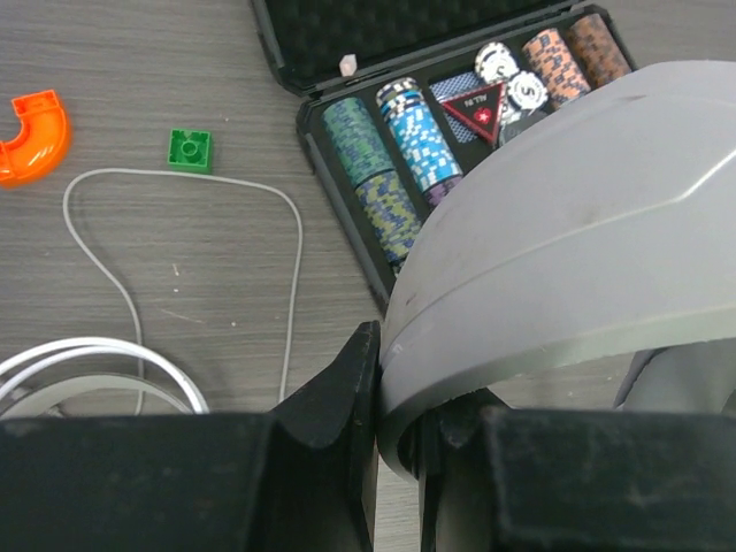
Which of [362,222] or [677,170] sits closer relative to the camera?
[677,170]

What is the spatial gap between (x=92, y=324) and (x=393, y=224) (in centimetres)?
25.8

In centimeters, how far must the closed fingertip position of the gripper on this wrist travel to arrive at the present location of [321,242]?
31.3

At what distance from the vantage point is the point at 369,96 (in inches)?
16.84

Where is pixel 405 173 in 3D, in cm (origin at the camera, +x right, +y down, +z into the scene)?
(3.2, -8.7, 41.8)

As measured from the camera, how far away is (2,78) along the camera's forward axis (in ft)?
1.460

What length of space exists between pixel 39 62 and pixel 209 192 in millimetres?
184

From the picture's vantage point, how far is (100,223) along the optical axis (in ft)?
1.422

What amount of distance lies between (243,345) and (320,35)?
267mm

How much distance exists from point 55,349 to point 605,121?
444 mm

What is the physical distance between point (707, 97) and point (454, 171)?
0.351m

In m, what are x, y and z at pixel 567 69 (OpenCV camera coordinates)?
(0.182, -0.188, 0.440)

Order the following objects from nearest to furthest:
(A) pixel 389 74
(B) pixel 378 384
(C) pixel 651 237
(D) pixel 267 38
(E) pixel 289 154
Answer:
(C) pixel 651 237, (B) pixel 378 384, (D) pixel 267 38, (A) pixel 389 74, (E) pixel 289 154

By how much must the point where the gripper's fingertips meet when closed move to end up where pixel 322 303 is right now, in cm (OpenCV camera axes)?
(-4.8, 0.5, 29.6)

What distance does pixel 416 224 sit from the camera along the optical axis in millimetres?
400

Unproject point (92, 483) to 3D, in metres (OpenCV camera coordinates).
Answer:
(-0.017, 0.013, 0.033)

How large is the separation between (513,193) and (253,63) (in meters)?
0.455

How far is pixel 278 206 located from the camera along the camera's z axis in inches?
17.92

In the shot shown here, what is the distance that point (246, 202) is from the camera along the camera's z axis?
0.452m

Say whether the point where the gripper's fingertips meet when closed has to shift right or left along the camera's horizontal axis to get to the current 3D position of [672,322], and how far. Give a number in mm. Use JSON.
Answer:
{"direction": "right", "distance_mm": 28}

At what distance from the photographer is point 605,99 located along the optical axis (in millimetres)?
77

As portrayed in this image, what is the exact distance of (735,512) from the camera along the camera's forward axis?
29 mm

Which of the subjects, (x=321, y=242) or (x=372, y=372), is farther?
(x=321, y=242)

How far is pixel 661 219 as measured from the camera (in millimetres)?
61

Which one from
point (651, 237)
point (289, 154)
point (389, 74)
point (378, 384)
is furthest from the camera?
point (289, 154)

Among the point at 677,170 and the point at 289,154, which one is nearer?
the point at 677,170

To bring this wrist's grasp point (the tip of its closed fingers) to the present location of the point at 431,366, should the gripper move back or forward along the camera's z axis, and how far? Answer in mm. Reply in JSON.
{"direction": "back", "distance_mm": 64}
